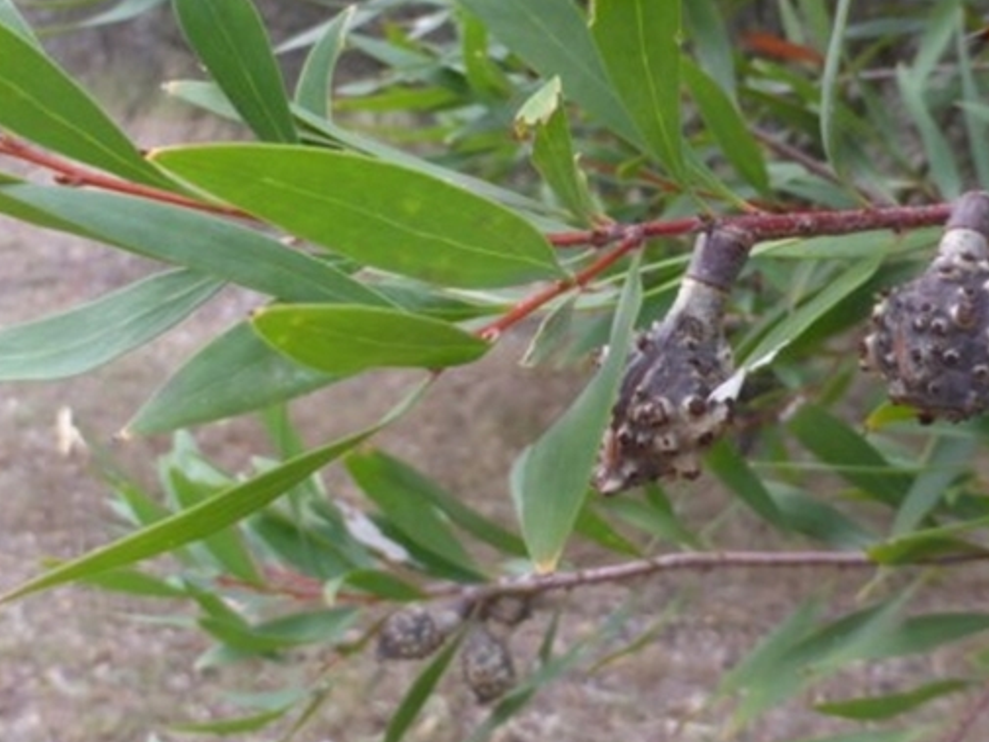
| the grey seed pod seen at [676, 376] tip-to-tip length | 4.0 centimeters |
